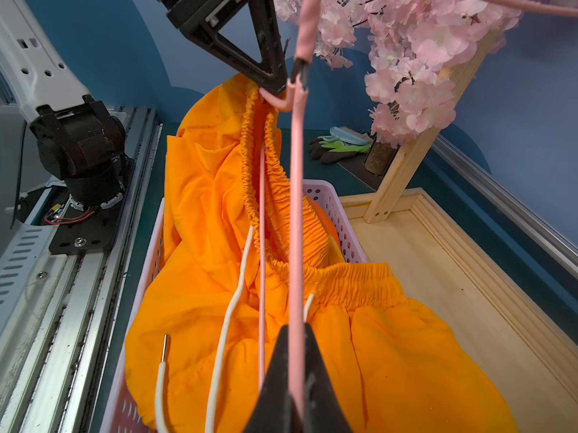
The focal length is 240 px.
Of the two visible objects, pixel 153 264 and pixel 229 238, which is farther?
pixel 153 264

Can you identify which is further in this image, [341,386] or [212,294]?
[212,294]

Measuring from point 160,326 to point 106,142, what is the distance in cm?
25.1

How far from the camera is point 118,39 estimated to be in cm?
51.8

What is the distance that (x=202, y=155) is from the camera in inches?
9.35

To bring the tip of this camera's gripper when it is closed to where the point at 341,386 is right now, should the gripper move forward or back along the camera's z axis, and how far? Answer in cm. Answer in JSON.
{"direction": "forward", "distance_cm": 8.6}

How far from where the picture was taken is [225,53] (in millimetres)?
162

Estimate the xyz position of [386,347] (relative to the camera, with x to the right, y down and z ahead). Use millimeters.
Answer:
(83, 103, 211)

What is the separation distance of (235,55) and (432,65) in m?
0.181

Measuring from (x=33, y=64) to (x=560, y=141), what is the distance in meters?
0.817

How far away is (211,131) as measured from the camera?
0.795 feet

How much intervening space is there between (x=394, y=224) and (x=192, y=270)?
0.411 m

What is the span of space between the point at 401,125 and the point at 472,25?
4.90 inches

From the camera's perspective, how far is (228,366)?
19.8cm

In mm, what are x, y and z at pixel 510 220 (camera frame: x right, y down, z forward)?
(478, 8, 520)

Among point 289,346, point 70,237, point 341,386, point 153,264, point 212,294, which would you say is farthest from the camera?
point 70,237

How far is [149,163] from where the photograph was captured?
19.95 inches

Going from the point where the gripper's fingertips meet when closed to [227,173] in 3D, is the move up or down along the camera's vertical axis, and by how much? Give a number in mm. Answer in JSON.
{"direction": "up", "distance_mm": 85}

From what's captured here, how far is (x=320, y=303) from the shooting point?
22.1 centimetres

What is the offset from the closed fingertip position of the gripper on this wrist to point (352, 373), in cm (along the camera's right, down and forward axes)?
(4.8, 6.7, 9.4)

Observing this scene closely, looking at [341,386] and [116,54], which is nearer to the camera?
[341,386]

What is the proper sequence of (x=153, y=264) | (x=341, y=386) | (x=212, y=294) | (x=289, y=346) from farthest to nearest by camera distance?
(x=153, y=264), (x=212, y=294), (x=341, y=386), (x=289, y=346)

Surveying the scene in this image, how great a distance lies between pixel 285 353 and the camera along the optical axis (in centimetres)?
7.3

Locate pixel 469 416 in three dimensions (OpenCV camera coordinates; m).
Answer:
(0.130, 0.134, 0.181)

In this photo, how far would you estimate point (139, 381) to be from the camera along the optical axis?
18.9 cm

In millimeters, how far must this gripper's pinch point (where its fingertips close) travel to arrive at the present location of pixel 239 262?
138

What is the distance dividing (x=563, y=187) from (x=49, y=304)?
2.718 feet
